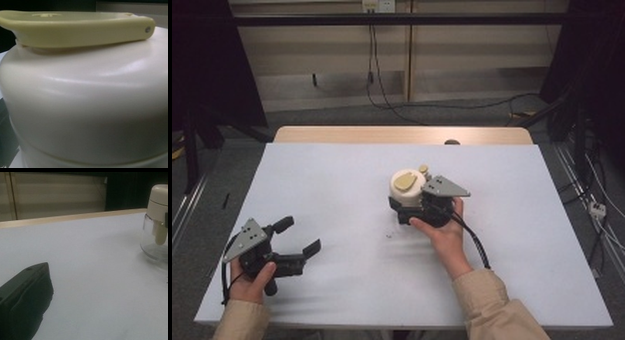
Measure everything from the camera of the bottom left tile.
Operator: How far back from the lens is the spot at pixel x=47, y=221? (in cm) Return JSON.
Robot: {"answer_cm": 51.4}
Operator: How far from the camera would you say the spot at pixel x=79, y=303 is? (in cm) Return JSON.
Robot: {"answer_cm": 20.4}
Operator: distance camera the spot at pixel x=75, y=229
(in cm) Return JSON.
Robot: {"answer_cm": 40.7}
